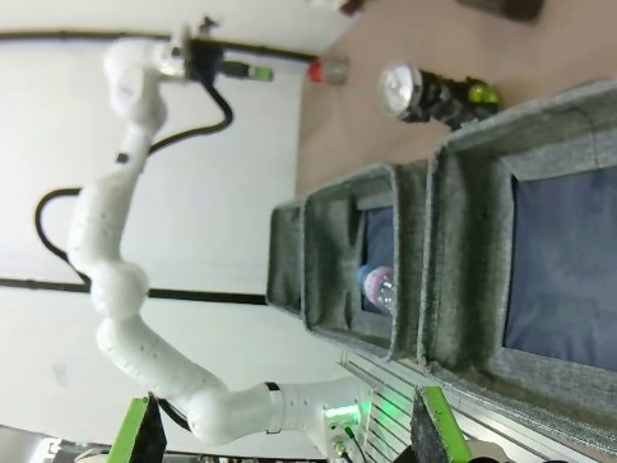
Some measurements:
the surface at (578, 302) depth estimate (feet):
1.1
estimated depth of the surface at (1, 300) (feet):
4.2
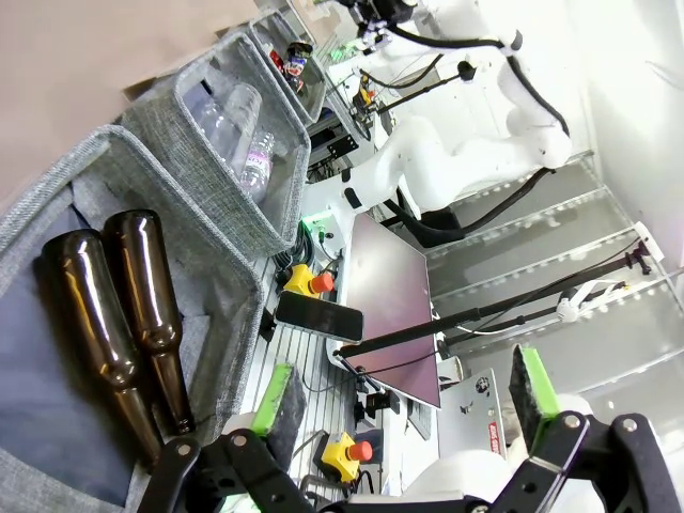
the surface at (530, 236) depth estimate (feet):
10.4
estimated depth of the surface at (63, 373) (feet):
0.8
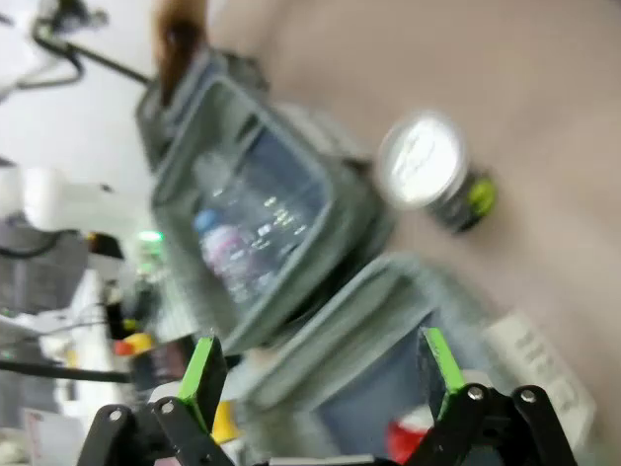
the surface at (32, 206) depth estimate (feet):
1.9
estimated depth of the surface at (382, 269) (feet):
0.8
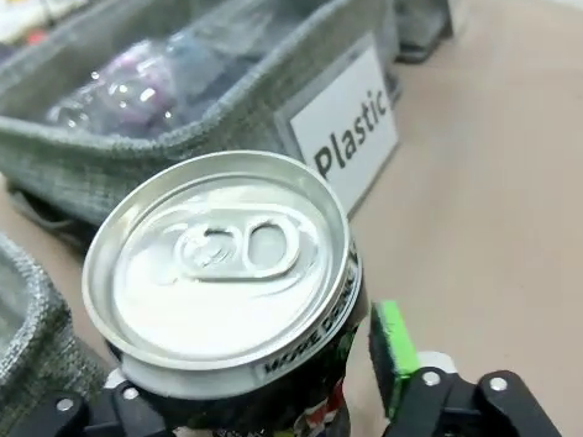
the surface at (453, 40) depth estimate (feet):
1.6
estimated depth of the surface at (519, 199) (feet):
0.9
